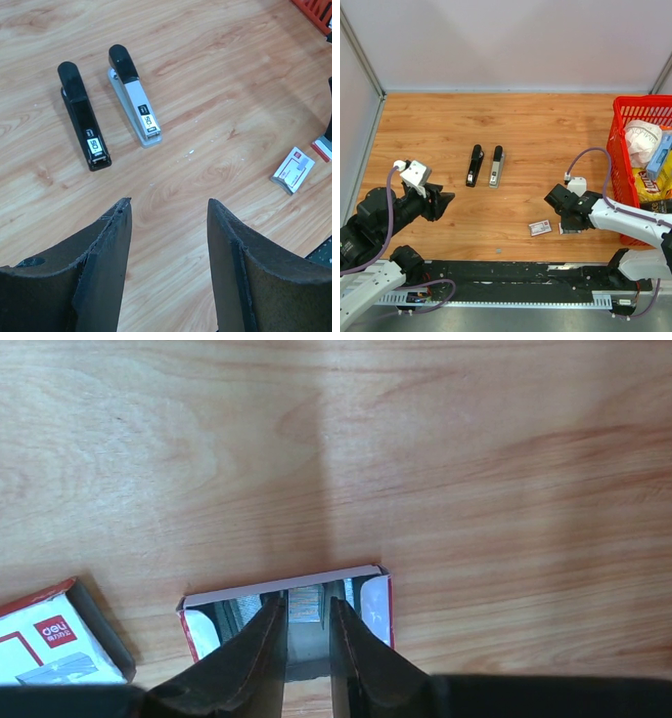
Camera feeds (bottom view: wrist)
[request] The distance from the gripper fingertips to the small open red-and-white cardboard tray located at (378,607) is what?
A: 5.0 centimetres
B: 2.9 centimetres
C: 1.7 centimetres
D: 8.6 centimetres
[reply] B
